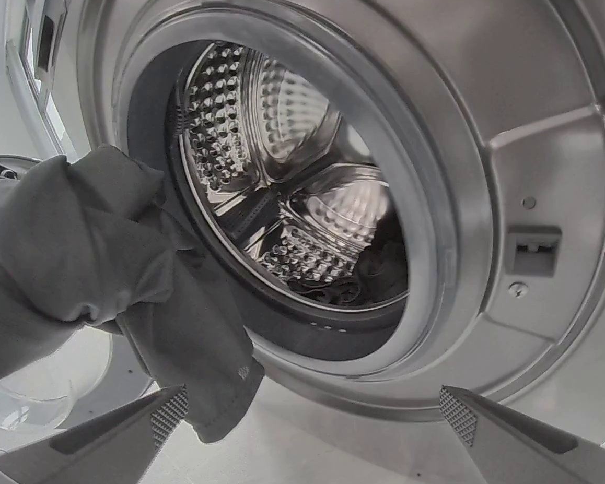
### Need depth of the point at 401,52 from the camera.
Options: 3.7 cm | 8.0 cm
8.0 cm

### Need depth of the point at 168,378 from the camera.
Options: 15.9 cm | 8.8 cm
15.9 cm

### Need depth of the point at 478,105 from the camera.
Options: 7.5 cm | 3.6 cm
7.5 cm

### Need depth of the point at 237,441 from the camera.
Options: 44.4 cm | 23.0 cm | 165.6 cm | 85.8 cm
44.4 cm

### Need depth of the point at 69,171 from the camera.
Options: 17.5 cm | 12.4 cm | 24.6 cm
12.4 cm

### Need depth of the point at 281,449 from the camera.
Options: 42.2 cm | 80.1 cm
42.2 cm

